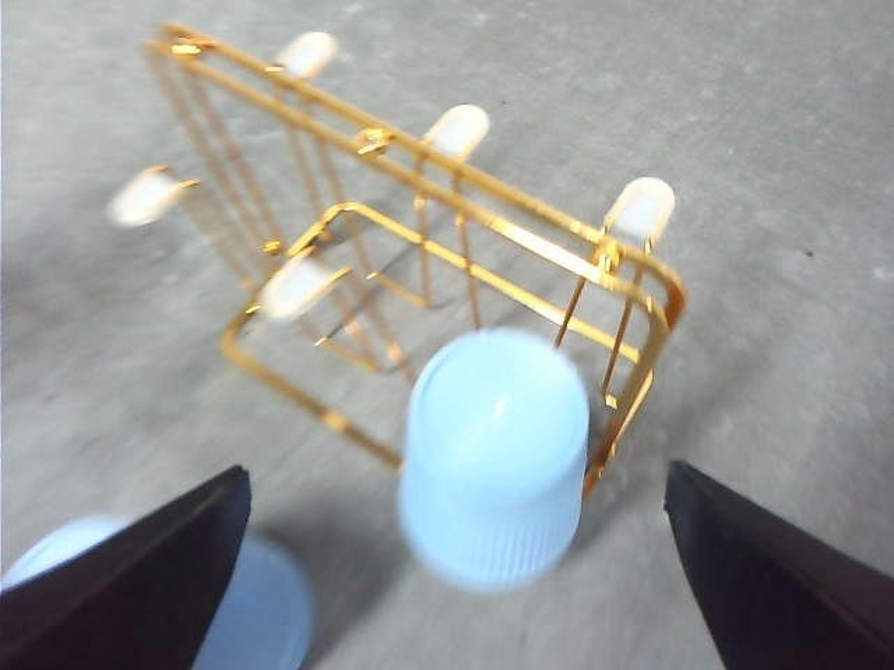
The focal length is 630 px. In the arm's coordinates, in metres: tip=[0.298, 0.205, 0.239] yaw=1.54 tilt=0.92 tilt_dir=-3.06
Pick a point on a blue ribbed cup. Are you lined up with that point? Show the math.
Blue ribbed cup: pixel (497, 422)
Spot straight below the gripper: (516, 619)
Offset right in the picture ≈ 0.003 m
Offset up in the picture ≈ 0.037 m
Picture right, in the arm's axes = (cos(yaw), sin(yaw)) = (cos(1.54), sin(1.54)) = (0.031, 1.000)
Picture up, in the arm's axes = (-sin(yaw), cos(yaw)) = (-1.000, 0.031)
Move = offset right · picture right + offset up · picture up = 0.003 · (0.031, 1.000) + 0.037 · (-1.000, 0.031) = (-0.037, 0.004) m
Target = tip + move = (0.298, 0.205) + (-0.037, 0.004) = (0.261, 0.209) m
Length of the move = √((-0.037)² + 0.004²) = 0.037 m
Lined up (within 0.02 m)? 0.037 ≥ 0.02, so no
